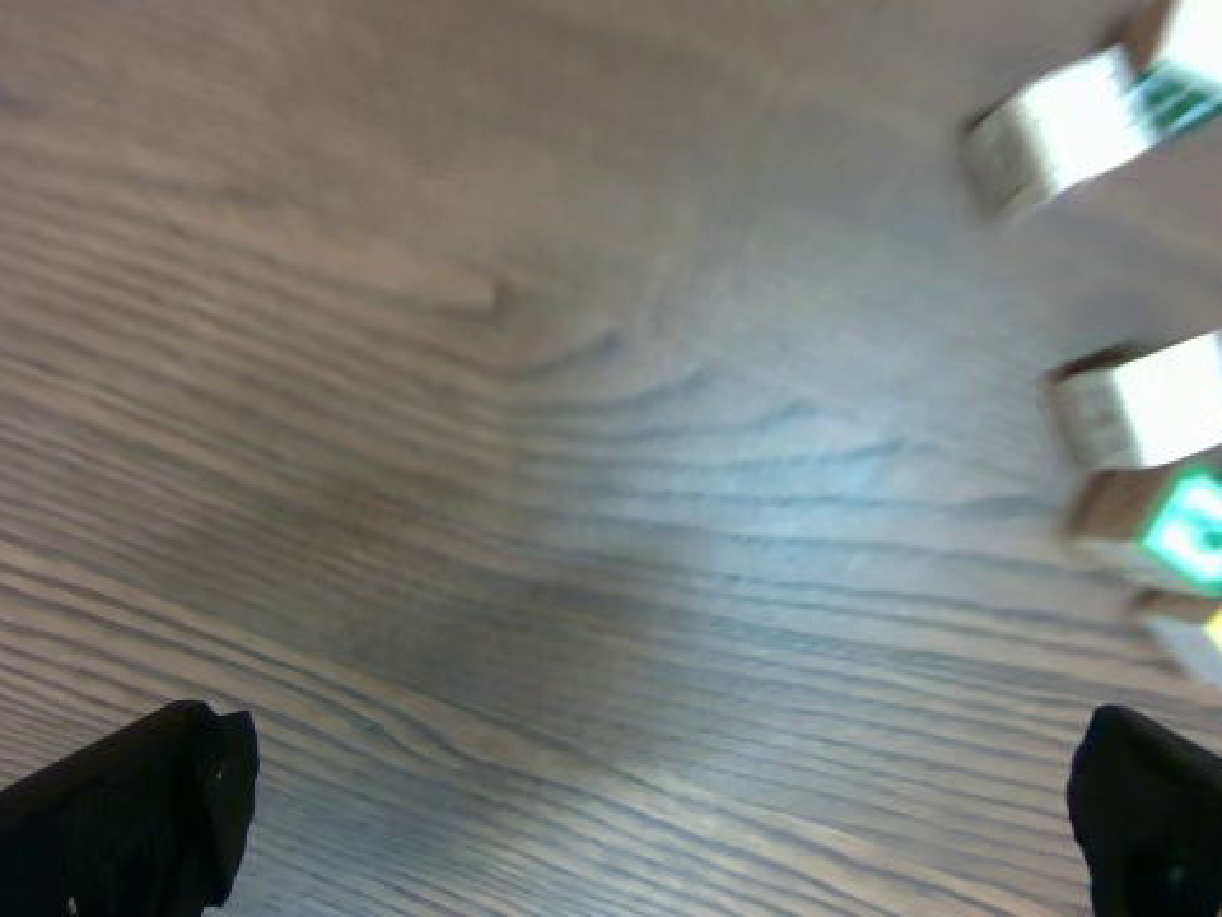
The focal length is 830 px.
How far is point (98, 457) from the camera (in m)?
0.24
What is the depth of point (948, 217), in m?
0.26
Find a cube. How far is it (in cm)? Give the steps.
Position in the image: (1151, 408)
Edge pixels: (1139, 356), (1170, 461)
Span in the image = √((1170 - 1139)² + (461 - 356)²) = 109 px
True span ≈ 3.1 cm
Depth = focal length · true span / span in the image = 830 · 3.1 / 109 = 23.6 cm
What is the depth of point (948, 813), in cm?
25.4
